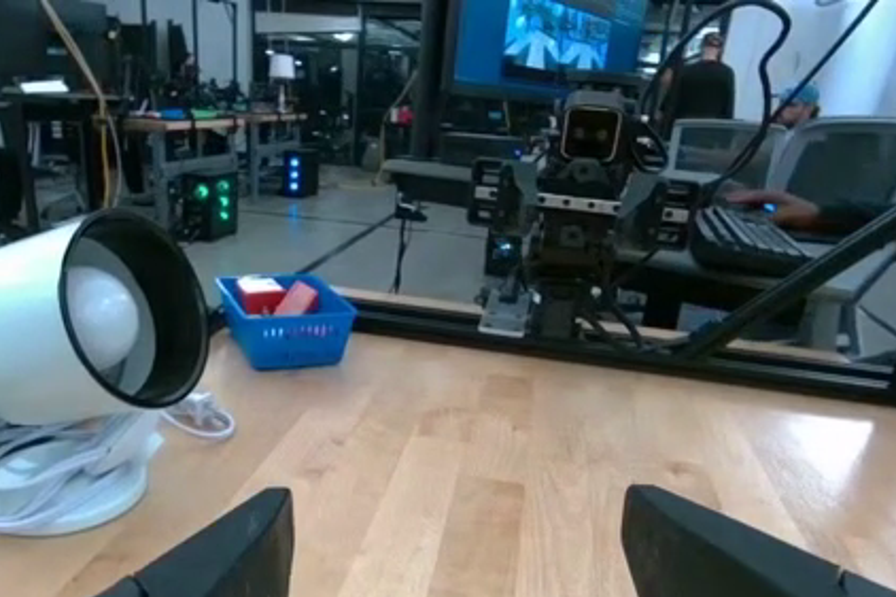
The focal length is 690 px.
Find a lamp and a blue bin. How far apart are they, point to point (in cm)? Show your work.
Lamp: pixel (54, 338), depth ≈ 32.7 cm
Blue bin: pixel (285, 340), depth ≈ 65.6 cm
Gap across the image ≈ 6.4 cm
Depth gap = 65.6 - 32.7 = 32.9 cm
Straight-line distance = sqrt(gap across the image^2 + depth gap^2) = sqrt(6.4^2 + 32.9^2) = 33.5 cm
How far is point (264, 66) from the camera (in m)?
4.851
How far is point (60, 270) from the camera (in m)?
0.326
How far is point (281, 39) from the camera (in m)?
4.797
